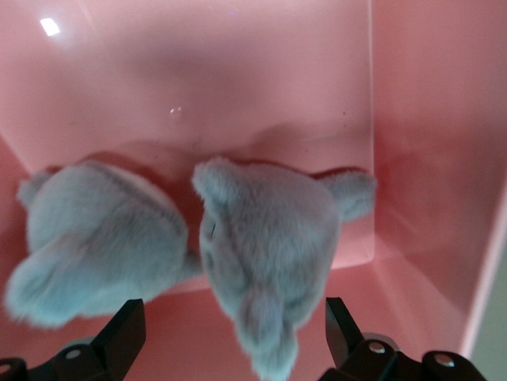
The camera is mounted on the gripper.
Q1. Would the jaws have to travel up or down in the wrist-cam image to be aimed directly at the grey plush toy near (269, 255)? Use a full sentence.
A1. For pointing at the grey plush toy near (269, 255), the required shift in the wrist image is up.

Q2. How far left/right must the TCP travel to sit in line with the grey plush toy near (269, 255) (mm)? Use a full sentence.
A2. Relative to the jaws, the side-to-side position of the grey plush toy near (269, 255) is 17 mm to the right.

